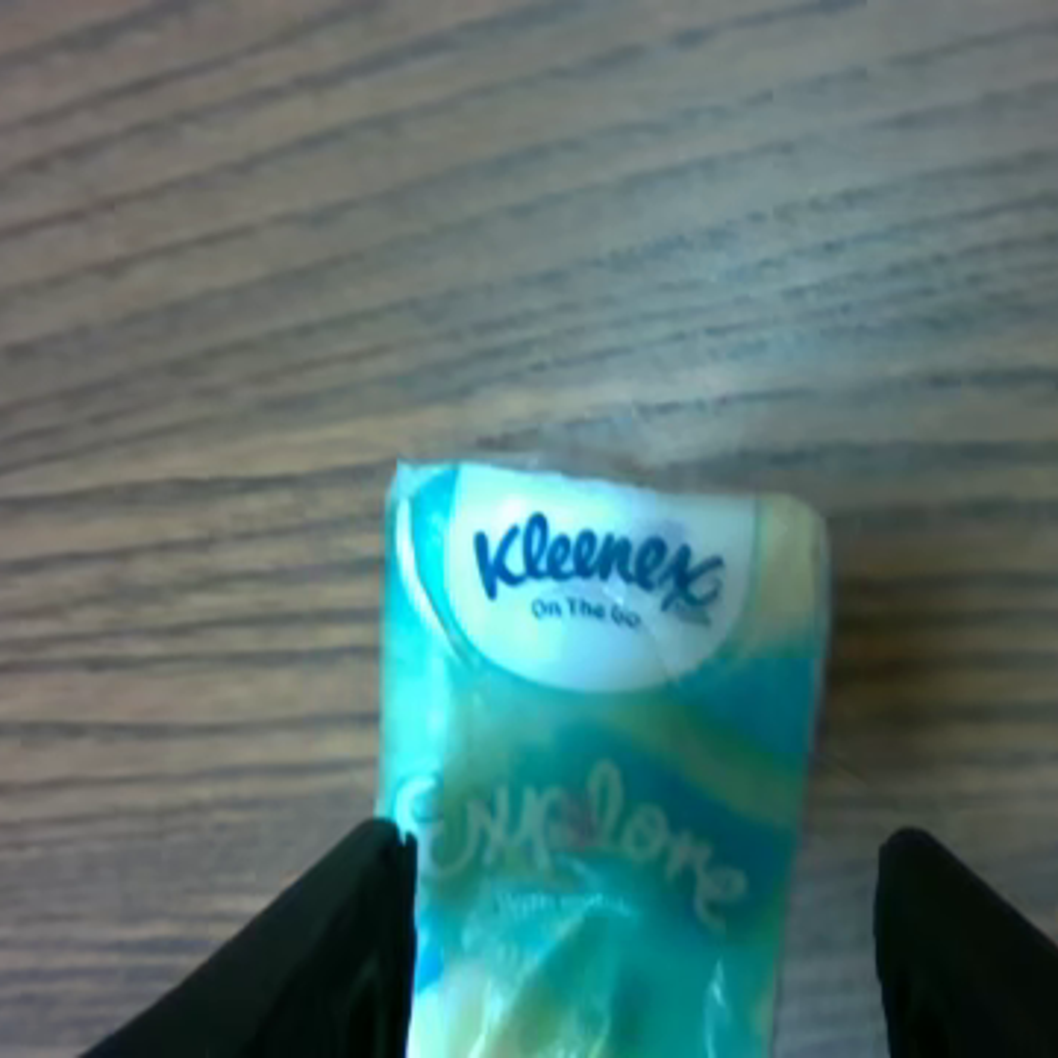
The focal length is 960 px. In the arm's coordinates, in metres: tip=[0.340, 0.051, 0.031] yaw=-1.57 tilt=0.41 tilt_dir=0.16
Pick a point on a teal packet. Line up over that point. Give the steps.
Teal packet: pixel (603, 606)
Where the gripper would land: (668, 871)
Error right in the picture ≈ -0.007 m
Error up in the picture ≈ 0.026 m
Picture right, in the arm's axes = (cos(yaw), sin(yaw)) = (cos(-1.57), sin(-1.57)) = (0.001, -1.000)
Picture up, in the arm's axes = (-sin(yaw), cos(yaw)) = (1.000, 0.001)
Move = error right × picture right + error up × picture up = -0.007 × (0.001, -1.000) + 0.026 × (1.000, 0.001) = (0.026, 0.007) m
Goal = tip + move = (0.340, 0.051) + (0.026, 0.007) = (0.366, 0.058) m
Length of the move = √(0.026² + 0.007²) = 0.027 m
Lined up to begin with (within 0.02 m)? 0.027 ≥ 0.02, so no
